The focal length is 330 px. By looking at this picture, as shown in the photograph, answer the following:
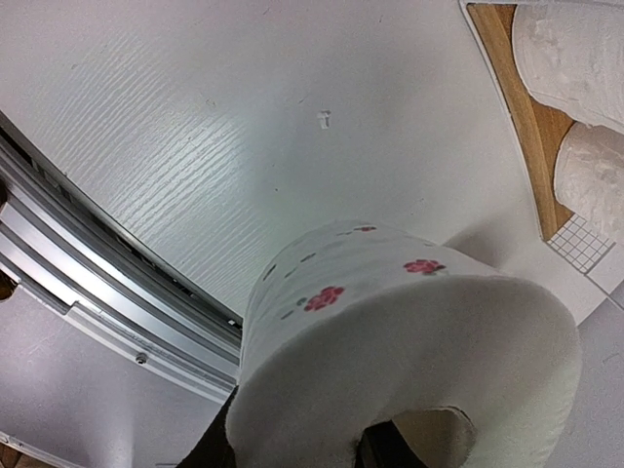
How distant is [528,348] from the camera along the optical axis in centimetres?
6.3

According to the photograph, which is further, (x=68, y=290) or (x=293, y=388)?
(x=68, y=290)

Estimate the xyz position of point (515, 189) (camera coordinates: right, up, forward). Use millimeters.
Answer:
(214, 39, 286)

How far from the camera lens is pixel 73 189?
198mm

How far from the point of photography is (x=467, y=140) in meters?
0.245

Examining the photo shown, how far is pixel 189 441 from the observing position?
39.3 cm

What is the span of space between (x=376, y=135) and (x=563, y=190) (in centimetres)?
21.7

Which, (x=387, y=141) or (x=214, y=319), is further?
(x=214, y=319)

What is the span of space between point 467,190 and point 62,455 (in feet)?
2.411

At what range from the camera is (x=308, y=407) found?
0.203ft

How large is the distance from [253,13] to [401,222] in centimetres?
19.8

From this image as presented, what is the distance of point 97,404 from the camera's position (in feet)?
1.027

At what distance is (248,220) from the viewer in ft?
0.799

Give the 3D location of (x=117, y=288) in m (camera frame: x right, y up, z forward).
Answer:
(-0.152, -0.049, 0.241)

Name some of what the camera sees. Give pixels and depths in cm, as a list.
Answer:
- held roll (390, 361): 6.0 cm

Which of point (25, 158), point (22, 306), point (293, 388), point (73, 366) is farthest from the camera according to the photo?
point (73, 366)

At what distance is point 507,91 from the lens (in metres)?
0.218

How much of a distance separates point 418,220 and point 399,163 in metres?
0.061
